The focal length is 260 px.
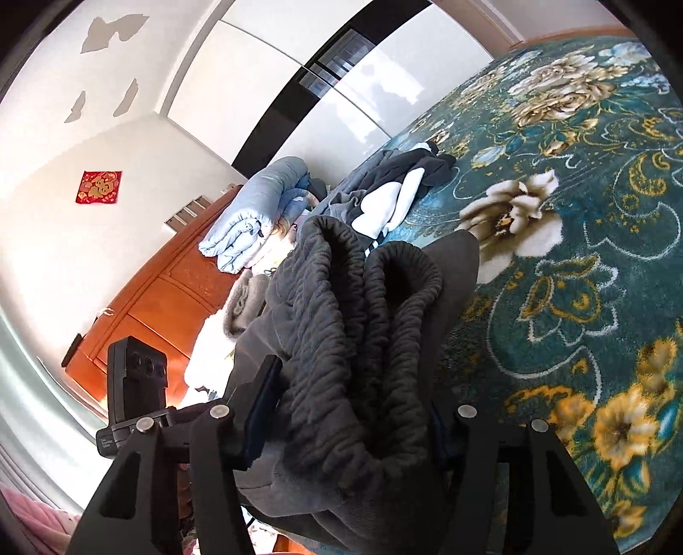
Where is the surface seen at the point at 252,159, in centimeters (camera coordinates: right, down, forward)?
(-72.4, -110.9, 187.1)

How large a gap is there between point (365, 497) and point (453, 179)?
0.446 meters

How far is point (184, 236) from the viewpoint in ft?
4.134

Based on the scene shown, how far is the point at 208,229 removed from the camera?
4.554 ft

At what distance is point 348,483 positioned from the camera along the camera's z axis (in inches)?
2.70

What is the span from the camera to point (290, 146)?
5.724 feet

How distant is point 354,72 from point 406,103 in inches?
16.16

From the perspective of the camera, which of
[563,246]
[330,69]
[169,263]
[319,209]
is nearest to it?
[563,246]

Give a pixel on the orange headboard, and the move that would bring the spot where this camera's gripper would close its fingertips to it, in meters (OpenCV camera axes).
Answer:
(162,308), offset (-0.826, 0.026, 0.890)

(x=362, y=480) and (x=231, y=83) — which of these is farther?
(x=231, y=83)

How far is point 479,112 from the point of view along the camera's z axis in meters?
0.478

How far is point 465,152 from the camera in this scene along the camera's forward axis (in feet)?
1.327

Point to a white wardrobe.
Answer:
[342,94]

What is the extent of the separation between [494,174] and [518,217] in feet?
0.402

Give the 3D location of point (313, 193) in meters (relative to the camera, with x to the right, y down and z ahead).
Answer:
(-0.155, -0.590, 1.448)

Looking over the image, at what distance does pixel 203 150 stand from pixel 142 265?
1.290 metres

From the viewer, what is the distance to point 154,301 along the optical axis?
100.6 cm

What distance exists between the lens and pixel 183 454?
0.197 ft

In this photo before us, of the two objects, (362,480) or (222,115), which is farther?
(222,115)
